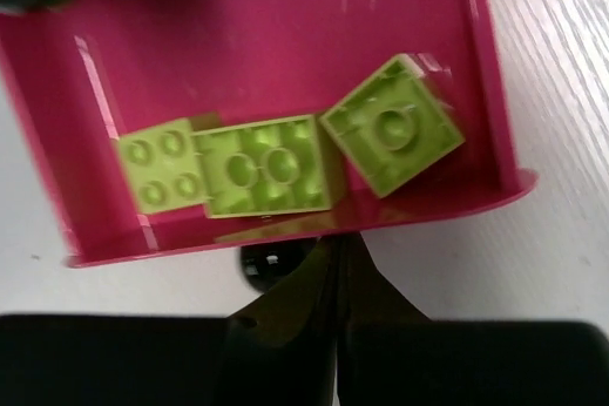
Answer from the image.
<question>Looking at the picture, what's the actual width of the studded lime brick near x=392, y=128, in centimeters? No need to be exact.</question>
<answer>roughly 3 cm</answer>
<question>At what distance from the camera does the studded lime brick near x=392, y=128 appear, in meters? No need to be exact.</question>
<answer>Roughly 0.14 m from the viewpoint.</answer>
